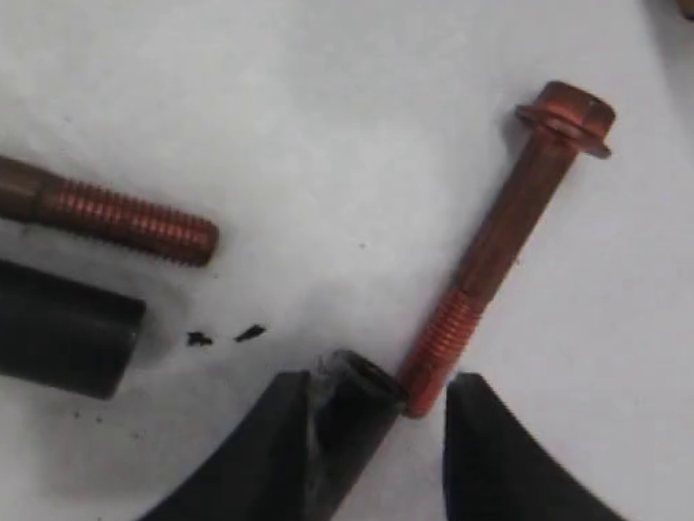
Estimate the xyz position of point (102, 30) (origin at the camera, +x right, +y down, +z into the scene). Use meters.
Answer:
(-0.041, -0.038, 0.111)

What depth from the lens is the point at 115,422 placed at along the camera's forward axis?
0.135 m

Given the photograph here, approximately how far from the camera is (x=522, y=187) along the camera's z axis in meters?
0.127

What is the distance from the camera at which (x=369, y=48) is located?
0.121 metres

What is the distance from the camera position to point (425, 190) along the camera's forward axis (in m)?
0.133

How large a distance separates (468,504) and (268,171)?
68 millimetres

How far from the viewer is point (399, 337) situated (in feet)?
0.469

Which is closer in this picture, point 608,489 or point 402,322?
point 402,322

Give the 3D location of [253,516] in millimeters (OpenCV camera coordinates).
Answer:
(-9, 26, 70)

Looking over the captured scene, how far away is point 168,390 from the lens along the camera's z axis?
5.32 inches

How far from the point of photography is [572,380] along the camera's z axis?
15.7 cm

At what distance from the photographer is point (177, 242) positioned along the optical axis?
118 mm

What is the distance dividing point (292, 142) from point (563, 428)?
96mm

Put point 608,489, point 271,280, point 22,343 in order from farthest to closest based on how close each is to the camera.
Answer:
point 608,489, point 271,280, point 22,343

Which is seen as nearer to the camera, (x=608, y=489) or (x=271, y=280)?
(x=271, y=280)

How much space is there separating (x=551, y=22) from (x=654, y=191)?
0.046 meters

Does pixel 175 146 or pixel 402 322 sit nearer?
pixel 175 146

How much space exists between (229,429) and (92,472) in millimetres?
27

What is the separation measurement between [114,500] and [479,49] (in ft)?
0.380

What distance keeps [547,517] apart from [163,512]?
4.0 cm

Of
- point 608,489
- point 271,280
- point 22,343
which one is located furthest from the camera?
point 608,489

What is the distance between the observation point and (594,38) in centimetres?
13.0

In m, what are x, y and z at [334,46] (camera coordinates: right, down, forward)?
(-0.002, -0.039, 0.120)
